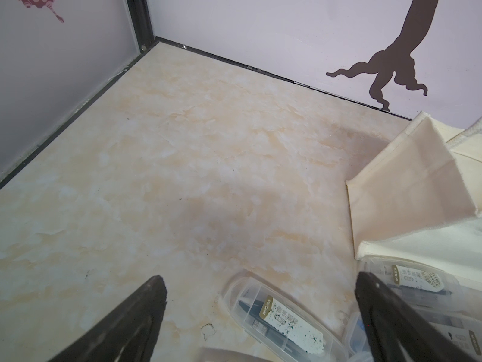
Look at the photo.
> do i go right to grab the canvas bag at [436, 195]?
Yep.
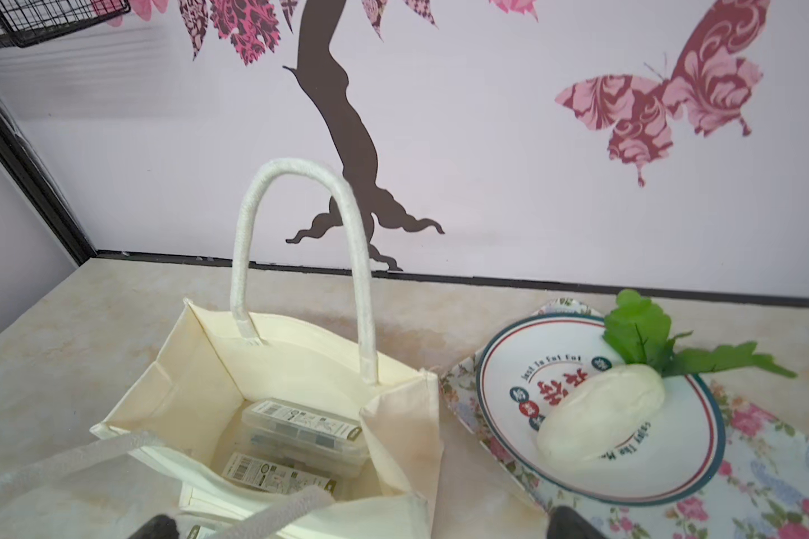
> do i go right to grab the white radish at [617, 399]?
Yep.
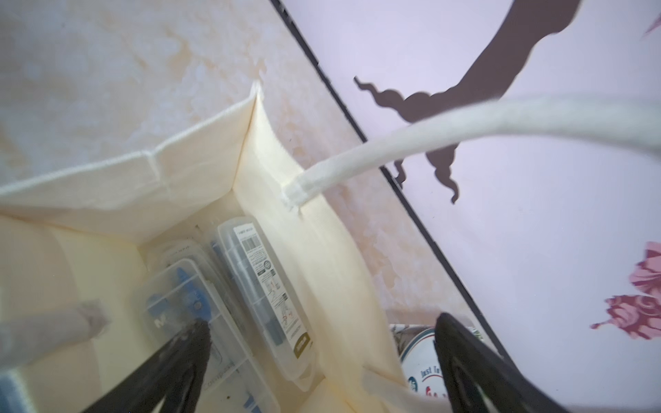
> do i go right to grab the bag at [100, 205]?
Nope.
